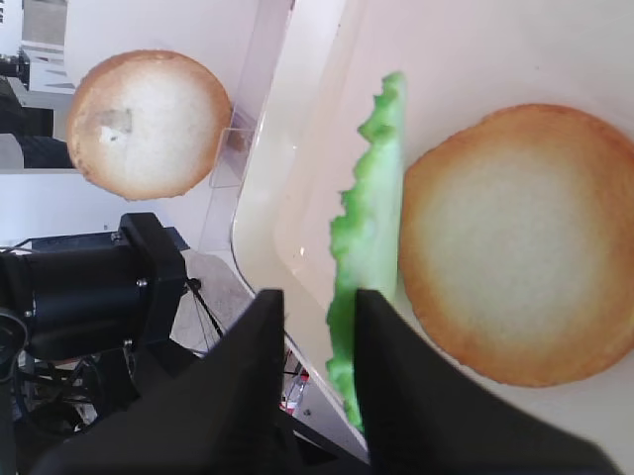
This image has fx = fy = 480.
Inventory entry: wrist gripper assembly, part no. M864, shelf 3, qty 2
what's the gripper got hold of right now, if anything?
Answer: a green wavy-edged lettuce-like piece
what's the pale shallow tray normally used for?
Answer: It's used to hold or carry items together.
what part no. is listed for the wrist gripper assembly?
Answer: M864
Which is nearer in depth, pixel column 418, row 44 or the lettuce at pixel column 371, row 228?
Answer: lettuce at pixel column 371, row 228
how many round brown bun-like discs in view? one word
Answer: Two
